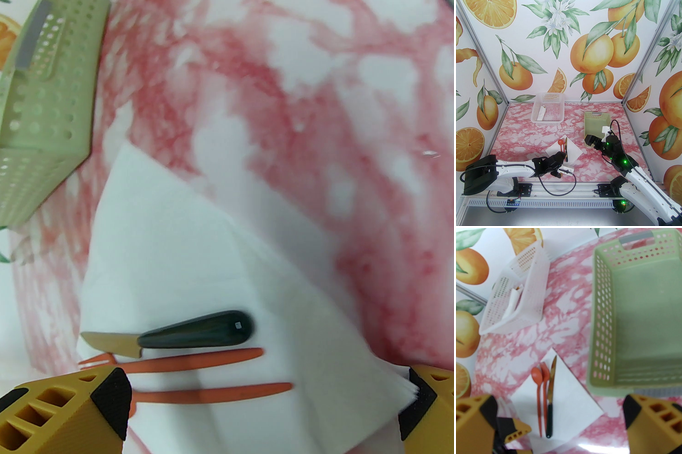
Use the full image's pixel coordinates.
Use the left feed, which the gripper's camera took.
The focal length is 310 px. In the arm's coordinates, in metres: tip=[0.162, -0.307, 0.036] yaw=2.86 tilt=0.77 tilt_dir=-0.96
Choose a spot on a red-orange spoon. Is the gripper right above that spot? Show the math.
Red-orange spoon: at (215, 394)
Where the gripper would land: (291, 351)
Gap right in the picture ≈ -0.039 m
Gap up in the picture ≈ -0.033 m
Picture right, in the arm's axes = (cos(yaw), sin(yaw)) = (cos(2.86), sin(2.86)) = (-0.961, 0.278)
Picture up, in the arm's axes = (-sin(yaw), cos(yaw)) = (-0.278, -0.961)
Move = gap right × picture right + gap up × picture up = -0.039 × (-0.961, 0.278) + (-0.033) × (-0.278, -0.961) = (0.047, 0.021) m
Target = tip + move = (0.162, -0.307) + (0.047, 0.021) = (0.209, -0.286) m
Distance to move = √(0.047² + 0.021²) = 0.051 m
Lined up (within 0.02 m)? 0.051 ≥ 0.02, so no
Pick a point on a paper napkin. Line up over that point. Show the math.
Paper napkin: at (172, 256)
Where the gripper would land: (291, 351)
Gap right in the picture ≈ -0.067 m
Gap up in the picture ≈ 0.034 m
Picture right, in the arm's axes = (cos(yaw), sin(yaw)) = (cos(2.86), sin(2.86)) = (-0.961, 0.278)
Picture up, in the arm's axes = (-sin(yaw), cos(yaw)) = (-0.278, -0.961)
Move = gap right × picture right + gap up × picture up = -0.067 × (-0.961, 0.278) + 0.034 × (-0.278, -0.961) = (0.055, -0.051) m
Target = tip + move = (0.162, -0.307) + (0.055, -0.051) = (0.217, -0.358) m
Distance to move = √(0.055² + (-0.051)²) = 0.075 m
Lined up already (within 0.02 m)? 0.075 ≥ 0.02, so no
